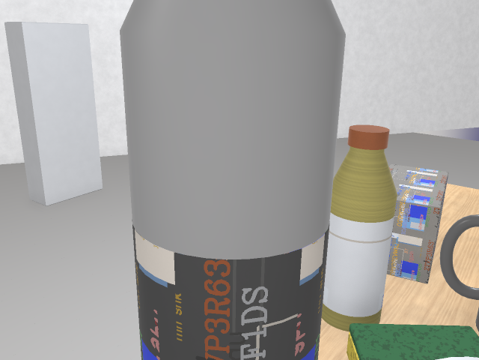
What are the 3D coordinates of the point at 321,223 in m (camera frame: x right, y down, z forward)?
(0.033, 0.017, 0.174)

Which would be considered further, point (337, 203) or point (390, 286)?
point (390, 286)

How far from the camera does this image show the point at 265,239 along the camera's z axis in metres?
0.157

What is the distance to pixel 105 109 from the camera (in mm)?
3429

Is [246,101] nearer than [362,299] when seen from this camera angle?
Yes

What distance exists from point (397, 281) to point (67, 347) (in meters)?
1.253

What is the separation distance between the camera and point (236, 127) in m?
0.142

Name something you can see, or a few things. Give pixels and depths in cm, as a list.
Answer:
- bottle (359,231): 33.4 cm

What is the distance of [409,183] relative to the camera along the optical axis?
476 mm

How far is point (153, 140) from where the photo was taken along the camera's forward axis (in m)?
0.153

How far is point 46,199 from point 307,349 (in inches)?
100.98

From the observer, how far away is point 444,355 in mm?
297

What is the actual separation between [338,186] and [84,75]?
247.4cm

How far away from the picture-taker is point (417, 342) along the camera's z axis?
1.015 feet

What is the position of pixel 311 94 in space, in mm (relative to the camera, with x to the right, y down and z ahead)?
(25, -29, 148)

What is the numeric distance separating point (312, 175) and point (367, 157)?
0.183 metres

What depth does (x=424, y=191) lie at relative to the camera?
45.1 cm

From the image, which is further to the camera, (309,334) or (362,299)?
(362,299)
